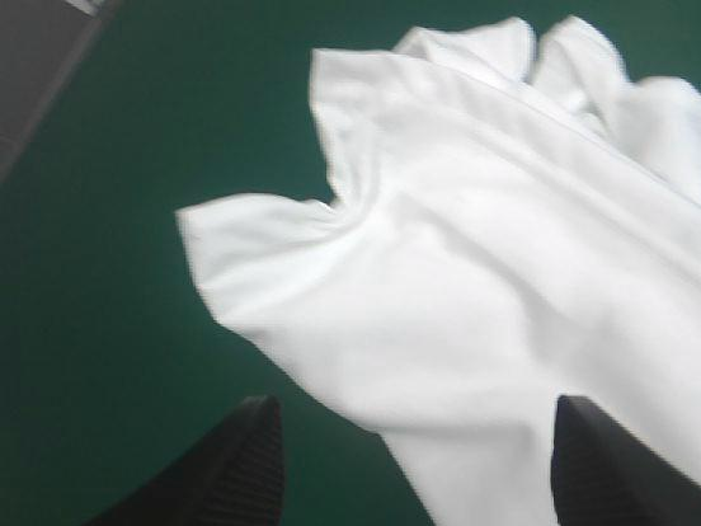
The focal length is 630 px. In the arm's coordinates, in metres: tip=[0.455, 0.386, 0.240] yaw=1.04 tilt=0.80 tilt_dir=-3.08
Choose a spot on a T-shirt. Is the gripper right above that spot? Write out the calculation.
T-shirt: at (508, 278)
Where the gripper would land: (585, 451)
Gap right in the picture ≈ -0.029 m
Gap up in the picture ≈ 0.071 m
Picture right, in the arm's axes = (cos(yaw), sin(yaw)) = (cos(1.04), sin(1.04)) = (0.506, 0.862)
Picture up, in the arm's axes = (-sin(yaw), cos(yaw)) = (-0.862, 0.506)
Move = gap right * picture right + gap up * picture up = -0.029 * (0.506, 0.862) + 0.071 * (-0.862, 0.506) = (-0.076, 0.011) m
Target = tip + move = (0.455, 0.386) + (-0.076, 0.011) = (0.379, 0.397) m
Distance to move = sqrt((-0.076)^2 + 0.011^2) = 0.077 m
Lined up (within 0.02 m)? 0.077 >= 0.02, so no
